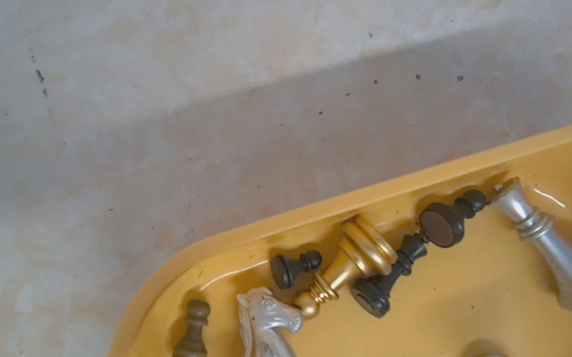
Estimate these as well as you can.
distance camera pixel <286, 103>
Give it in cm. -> 20.8
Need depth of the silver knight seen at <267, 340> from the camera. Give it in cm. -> 17.6
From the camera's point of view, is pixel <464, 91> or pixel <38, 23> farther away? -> pixel <464, 91>
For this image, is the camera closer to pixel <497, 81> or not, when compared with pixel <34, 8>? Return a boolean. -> false
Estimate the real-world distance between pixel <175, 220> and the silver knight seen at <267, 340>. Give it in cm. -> 6.7
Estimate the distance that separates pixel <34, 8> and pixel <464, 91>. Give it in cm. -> 22.2
